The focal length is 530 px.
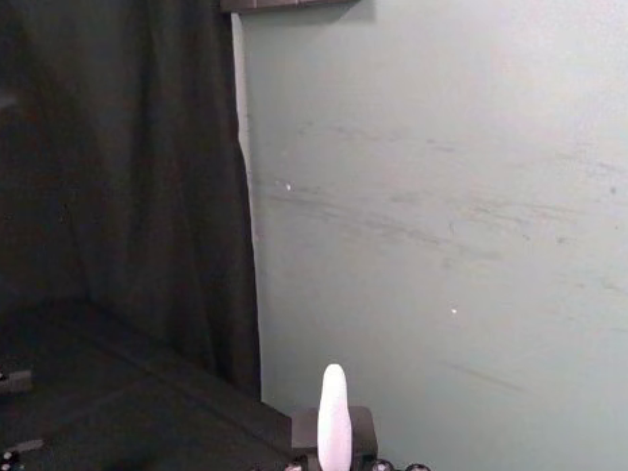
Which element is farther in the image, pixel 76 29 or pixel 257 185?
pixel 257 185

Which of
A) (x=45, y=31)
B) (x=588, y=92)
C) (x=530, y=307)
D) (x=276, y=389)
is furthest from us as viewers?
(x=276, y=389)

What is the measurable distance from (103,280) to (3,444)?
413mm

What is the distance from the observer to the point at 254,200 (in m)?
1.014

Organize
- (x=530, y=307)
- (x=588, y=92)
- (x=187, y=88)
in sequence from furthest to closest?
(x=187, y=88)
(x=530, y=307)
(x=588, y=92)

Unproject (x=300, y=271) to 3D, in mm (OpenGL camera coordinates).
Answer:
(-26, -67, -982)

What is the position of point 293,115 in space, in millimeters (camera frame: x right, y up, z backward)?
(-35, 203, -895)

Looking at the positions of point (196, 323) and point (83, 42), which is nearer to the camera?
point (83, 42)

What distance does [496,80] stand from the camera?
0.670 meters

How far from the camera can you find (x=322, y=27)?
2.661 feet

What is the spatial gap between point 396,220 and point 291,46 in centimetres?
33.1

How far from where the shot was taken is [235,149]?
95.8 cm

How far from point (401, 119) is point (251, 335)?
534 mm

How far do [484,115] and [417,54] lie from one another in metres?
0.125

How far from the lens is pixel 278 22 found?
2.827 ft

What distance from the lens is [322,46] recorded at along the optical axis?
820 mm

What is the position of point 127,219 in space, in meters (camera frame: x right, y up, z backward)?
(-0.336, 0.029, -0.946)

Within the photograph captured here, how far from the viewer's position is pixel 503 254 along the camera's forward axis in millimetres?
726

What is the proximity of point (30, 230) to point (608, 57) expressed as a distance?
0.868 meters

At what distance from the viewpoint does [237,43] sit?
924 mm

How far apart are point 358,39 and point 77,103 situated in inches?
18.22

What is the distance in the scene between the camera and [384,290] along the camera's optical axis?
87.1cm

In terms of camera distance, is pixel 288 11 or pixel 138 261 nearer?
pixel 288 11
